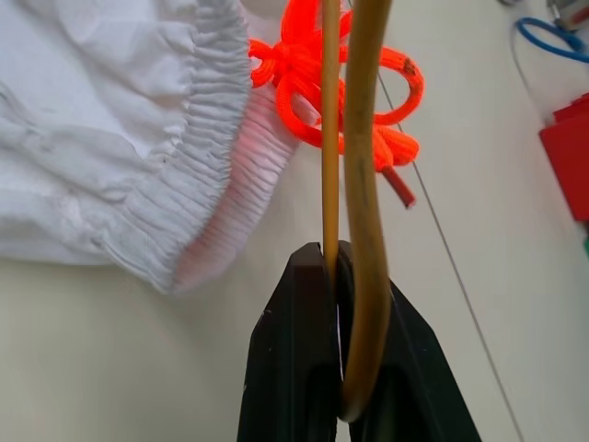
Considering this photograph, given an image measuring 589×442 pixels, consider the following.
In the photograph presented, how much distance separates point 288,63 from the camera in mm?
105

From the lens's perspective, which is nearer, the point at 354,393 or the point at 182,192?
the point at 354,393

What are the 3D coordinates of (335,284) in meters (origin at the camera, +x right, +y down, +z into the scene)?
(0.009, 0.014, 0.078)

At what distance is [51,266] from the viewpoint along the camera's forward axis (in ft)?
0.370

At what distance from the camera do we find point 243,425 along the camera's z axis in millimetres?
54

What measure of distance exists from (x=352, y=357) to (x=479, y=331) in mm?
235

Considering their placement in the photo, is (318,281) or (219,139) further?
(219,139)

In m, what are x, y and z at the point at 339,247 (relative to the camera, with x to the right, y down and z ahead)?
(0.011, 0.006, 0.081)

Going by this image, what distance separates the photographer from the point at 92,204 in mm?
104

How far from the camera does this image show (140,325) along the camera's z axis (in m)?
0.126

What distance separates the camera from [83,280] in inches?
4.58

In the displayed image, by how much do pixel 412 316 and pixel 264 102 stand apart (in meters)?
0.075

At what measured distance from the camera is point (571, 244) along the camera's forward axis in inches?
15.03

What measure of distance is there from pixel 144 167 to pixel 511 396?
0.971ft

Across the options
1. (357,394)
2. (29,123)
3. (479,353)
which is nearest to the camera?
(357,394)

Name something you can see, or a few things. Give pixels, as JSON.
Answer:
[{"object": "orange drawstring", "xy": [305, 68]}, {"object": "wire hanger", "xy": [357, 183]}]

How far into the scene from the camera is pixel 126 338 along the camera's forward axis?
0.124 meters

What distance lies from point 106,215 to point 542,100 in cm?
46.2
